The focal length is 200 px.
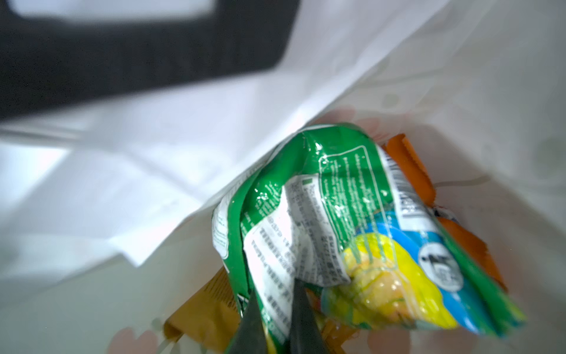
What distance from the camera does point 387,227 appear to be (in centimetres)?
6.9

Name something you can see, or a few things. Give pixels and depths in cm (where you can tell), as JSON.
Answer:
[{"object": "crumpled green snack packet", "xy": [322, 184], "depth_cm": 8.1}, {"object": "orange packet", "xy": [410, 171]}, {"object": "mustard-yellow packet", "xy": [202, 312]}]

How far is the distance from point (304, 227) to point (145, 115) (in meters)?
0.07

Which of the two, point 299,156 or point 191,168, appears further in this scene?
point 299,156

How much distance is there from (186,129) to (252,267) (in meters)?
0.05

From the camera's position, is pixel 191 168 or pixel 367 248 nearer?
pixel 191 168

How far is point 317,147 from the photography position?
8.6cm

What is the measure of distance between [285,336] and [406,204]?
2.31 inches

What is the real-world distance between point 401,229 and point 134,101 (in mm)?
80

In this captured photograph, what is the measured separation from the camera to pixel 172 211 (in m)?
0.06

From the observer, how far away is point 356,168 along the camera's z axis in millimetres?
79

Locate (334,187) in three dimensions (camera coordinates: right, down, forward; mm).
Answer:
(23, 4, 79)

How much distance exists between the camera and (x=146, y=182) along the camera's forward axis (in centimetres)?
5.0

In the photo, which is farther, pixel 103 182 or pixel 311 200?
pixel 311 200

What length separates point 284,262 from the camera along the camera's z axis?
74 mm

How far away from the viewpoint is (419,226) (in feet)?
0.21

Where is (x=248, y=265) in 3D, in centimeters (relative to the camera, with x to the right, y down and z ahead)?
(-1.1, 3.2, 7.6)

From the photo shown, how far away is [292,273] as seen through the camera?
7.5cm
